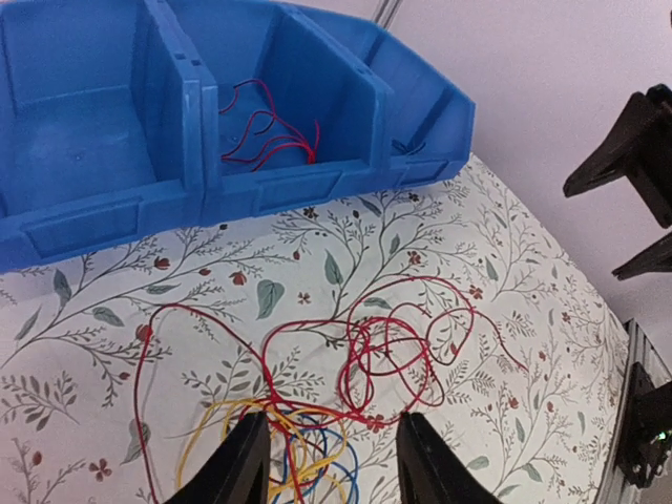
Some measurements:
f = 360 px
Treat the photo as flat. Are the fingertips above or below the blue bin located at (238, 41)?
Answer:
In the photo, the fingertips are below the blue bin located at (238, 41).
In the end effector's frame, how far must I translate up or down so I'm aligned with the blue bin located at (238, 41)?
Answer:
Move 14.6 cm up.
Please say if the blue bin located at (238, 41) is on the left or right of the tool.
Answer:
Left, that's it.
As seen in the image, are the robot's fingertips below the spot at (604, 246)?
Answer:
Yes.
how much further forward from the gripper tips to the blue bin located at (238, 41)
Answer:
It's 35.1 cm.
